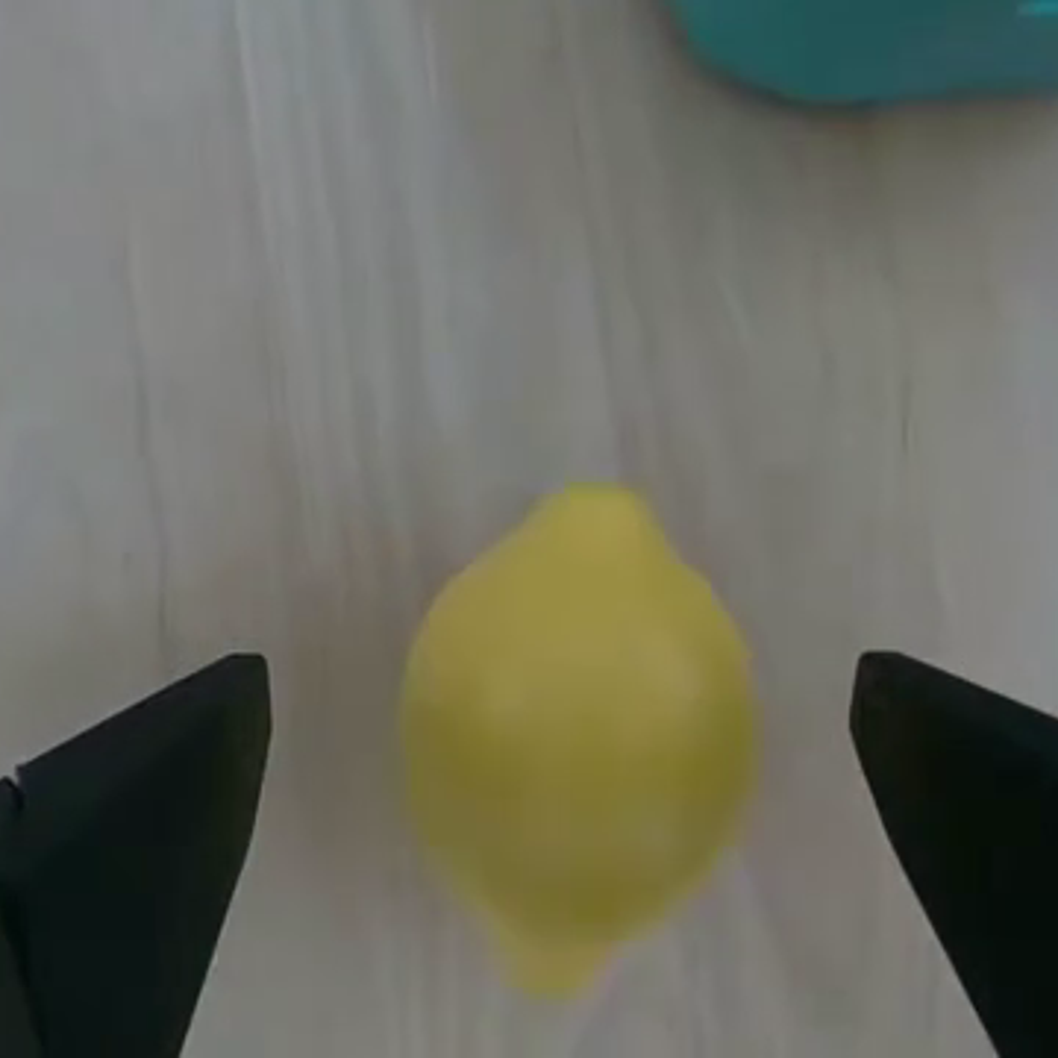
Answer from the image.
<question>For a two-finger grasp, how wide is the lemon at pixel (x=577, y=730)?</question>
<answer>4.5 cm</answer>
<question>How far back from the lens is the tupperware at pixel (x=947, y=45)?</question>
<answer>11.7 cm</answer>
<question>Quick one: depth of the lemon at pixel (x=577, y=730)?</question>
<answer>10.0 cm</answer>
